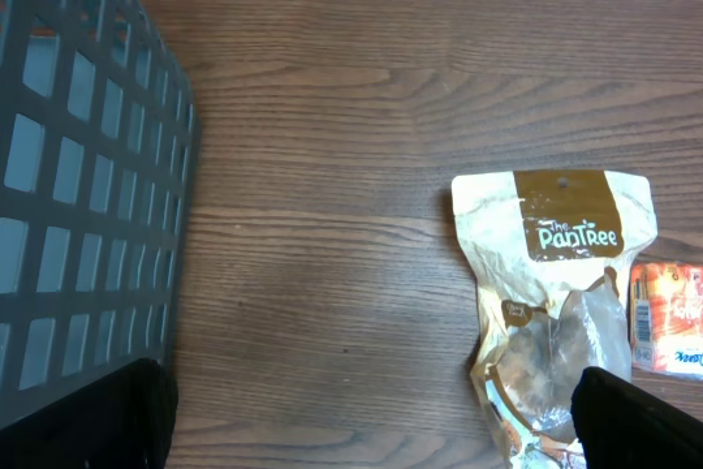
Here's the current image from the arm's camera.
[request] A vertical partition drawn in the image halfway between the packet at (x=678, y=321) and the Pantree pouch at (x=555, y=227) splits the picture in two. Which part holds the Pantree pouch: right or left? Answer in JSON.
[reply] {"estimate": "left"}
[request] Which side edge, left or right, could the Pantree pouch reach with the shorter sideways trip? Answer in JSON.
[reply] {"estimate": "right"}
